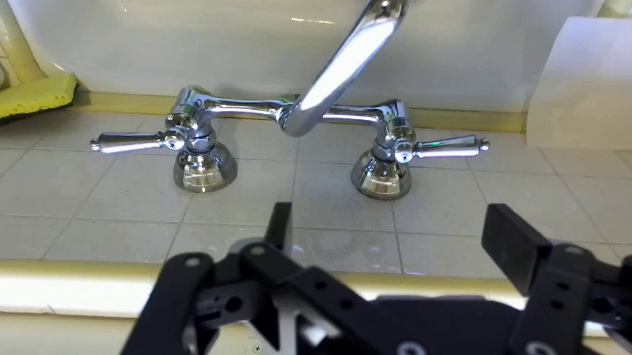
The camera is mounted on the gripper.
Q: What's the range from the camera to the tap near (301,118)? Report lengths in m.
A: Estimated at 0.317 m.
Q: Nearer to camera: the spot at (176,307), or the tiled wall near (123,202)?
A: The spot at (176,307).
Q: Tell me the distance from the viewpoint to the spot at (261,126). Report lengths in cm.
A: Its depth is about 50.3 cm.
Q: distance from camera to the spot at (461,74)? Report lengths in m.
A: 0.501 m from the camera.
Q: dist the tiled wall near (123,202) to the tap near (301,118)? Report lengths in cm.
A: It's about 21.9 cm.
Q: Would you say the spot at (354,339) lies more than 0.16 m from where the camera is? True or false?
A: false
